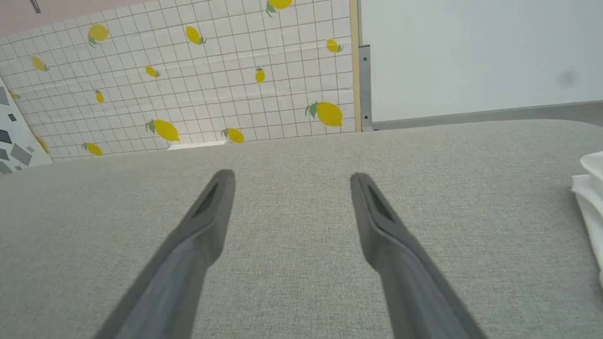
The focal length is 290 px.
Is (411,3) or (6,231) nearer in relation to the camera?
(6,231)

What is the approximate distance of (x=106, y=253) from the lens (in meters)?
0.282

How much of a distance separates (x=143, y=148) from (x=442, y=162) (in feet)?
3.412

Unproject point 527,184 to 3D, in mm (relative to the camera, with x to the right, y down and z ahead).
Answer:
(224, 15, 303)

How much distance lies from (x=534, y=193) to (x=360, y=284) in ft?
0.650

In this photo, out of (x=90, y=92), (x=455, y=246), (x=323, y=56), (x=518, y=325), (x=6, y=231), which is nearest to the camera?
(x=518, y=325)

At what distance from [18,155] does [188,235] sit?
1.577 m

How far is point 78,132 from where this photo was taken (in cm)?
105.6

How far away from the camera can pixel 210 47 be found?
0.859m

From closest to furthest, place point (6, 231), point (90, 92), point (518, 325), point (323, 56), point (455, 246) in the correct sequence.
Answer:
point (518, 325)
point (455, 246)
point (6, 231)
point (323, 56)
point (90, 92)

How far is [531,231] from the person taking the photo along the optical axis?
0.253 m

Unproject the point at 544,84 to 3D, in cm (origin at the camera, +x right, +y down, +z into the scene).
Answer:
(83.5, -29.5, 102.5)

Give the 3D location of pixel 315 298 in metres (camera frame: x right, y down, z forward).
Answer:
(0.011, 0.095, 0.223)

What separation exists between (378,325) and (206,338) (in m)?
0.119

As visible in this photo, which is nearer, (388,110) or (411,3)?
(411,3)

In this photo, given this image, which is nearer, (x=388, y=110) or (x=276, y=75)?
(x=276, y=75)

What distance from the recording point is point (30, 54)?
0.900m

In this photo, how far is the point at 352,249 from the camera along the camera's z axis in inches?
10.04

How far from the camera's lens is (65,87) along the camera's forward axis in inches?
37.72

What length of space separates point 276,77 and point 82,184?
61.9 cm

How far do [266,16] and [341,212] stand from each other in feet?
2.328

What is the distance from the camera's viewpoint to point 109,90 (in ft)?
3.132

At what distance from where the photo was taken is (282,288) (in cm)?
23.2
